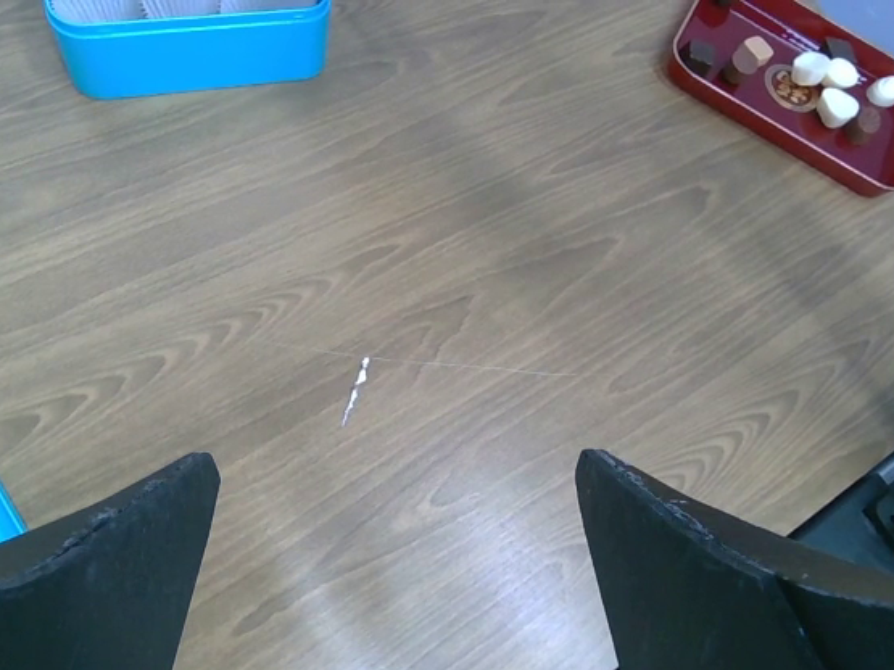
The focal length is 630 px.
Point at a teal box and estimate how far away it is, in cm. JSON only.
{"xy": [144, 57], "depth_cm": 42.3}
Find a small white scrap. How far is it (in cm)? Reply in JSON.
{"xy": [809, 68], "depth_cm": 57.0}
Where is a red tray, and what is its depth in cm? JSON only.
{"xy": [877, 168], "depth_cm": 57.3}
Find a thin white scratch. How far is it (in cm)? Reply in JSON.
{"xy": [361, 377], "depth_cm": 41.4}
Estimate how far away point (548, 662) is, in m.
0.378
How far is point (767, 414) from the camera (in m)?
0.466
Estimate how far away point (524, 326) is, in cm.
45.0
